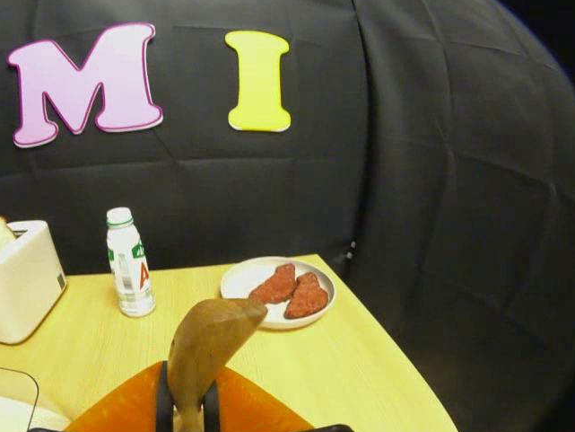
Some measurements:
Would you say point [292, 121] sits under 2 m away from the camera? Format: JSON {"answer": true}
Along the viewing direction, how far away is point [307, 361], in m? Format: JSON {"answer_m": 0.358}
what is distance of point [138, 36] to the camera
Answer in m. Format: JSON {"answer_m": 0.487}
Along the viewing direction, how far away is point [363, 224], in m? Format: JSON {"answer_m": 0.908}
